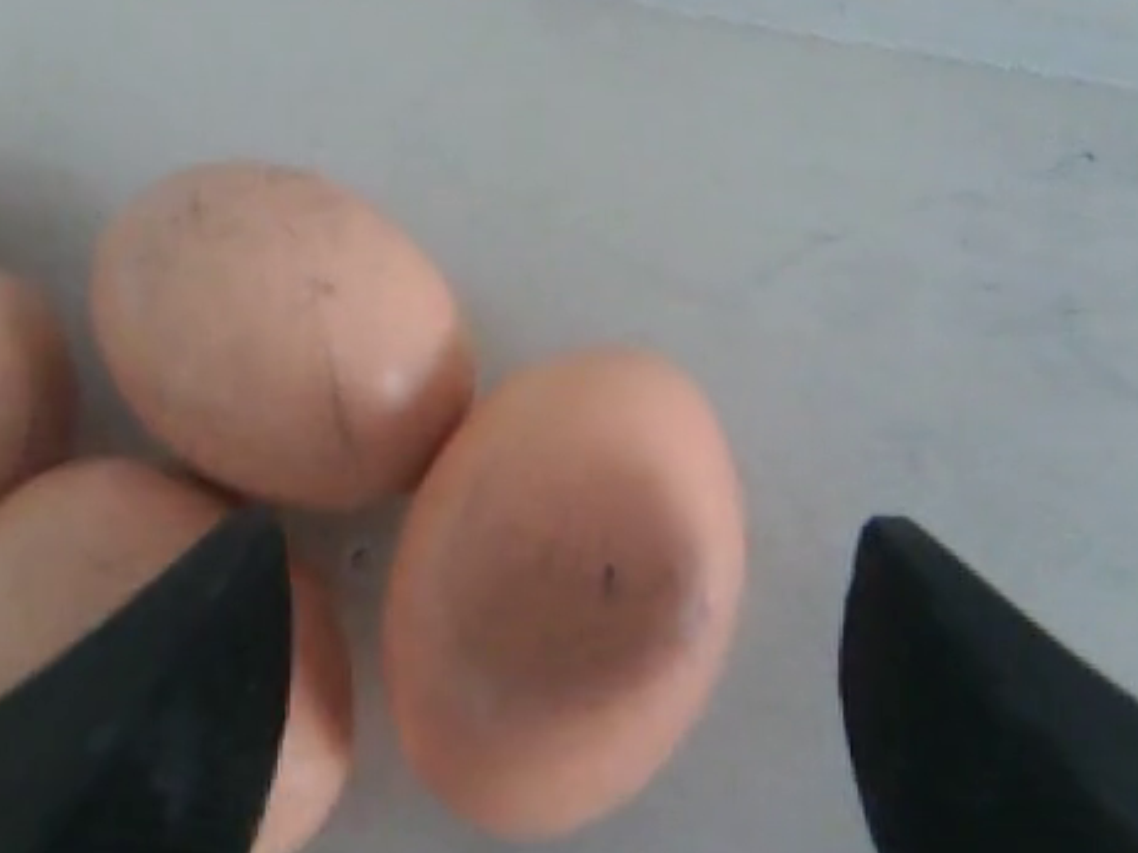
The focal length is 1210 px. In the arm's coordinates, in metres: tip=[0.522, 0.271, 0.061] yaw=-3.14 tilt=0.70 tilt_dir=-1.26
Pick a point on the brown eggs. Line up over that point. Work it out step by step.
Brown eggs: pixel (566, 586)
Spot straight below the gripper: (598, 603)
Offset right in the image ≈ -0.003 m
Offset up in the image ≈ 0.001 m
Image right, in the arm's axes = (cos(yaw), sin(yaw)) = (cos(-3.14), sin(-3.14)) = (-1.000, -0.002)
Image up, in the arm's axes = (-sin(yaw), cos(yaw)) = (0.002, -1.000)
Move = offset right × image right + offset up × image up = -0.003 × (-1.000, -0.002) + 0.001 × (0.002, -1.000) = (0.003, -0.001) m
New position = tip + move = (0.522, 0.271) + (0.003, -0.001) = (0.525, 0.270) m
Length of the move = √(0.003² + (-0.001)²) = 0.003 m
Lined up already (within 0.02 m)? 0.003 < 0.02, so yes
